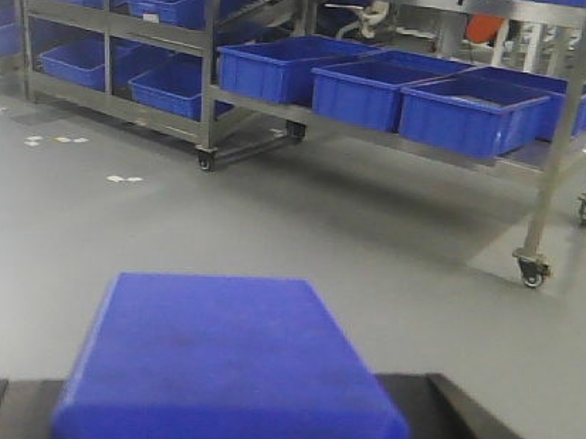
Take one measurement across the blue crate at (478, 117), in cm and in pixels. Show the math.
Real size ≈ 46.6 cm
Opposite edges: (404, 101), (537, 130)
Size in the image = √((537 - 404)² + (130 - 101)²) = 136 px
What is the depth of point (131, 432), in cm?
7.9
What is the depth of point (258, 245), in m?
2.41
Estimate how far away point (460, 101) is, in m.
2.15
